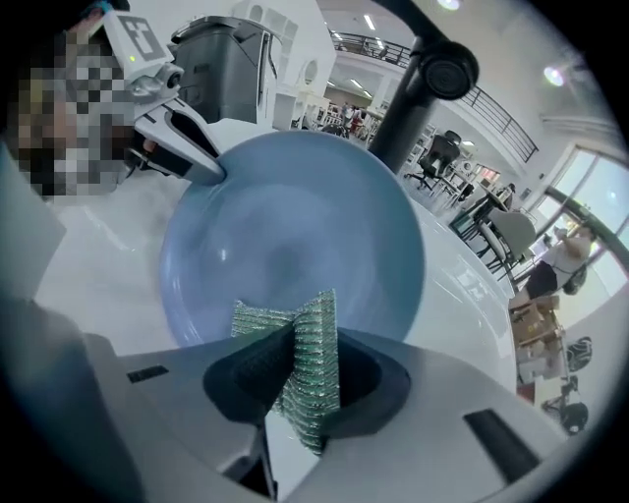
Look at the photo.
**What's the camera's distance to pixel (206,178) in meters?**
0.12 metres

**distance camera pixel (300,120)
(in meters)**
2.34 metres

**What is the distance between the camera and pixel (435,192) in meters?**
2.39 metres

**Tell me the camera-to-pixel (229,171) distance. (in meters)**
0.14 metres

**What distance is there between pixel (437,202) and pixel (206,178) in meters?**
3.30 metres

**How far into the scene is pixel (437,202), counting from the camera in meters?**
2.17 metres

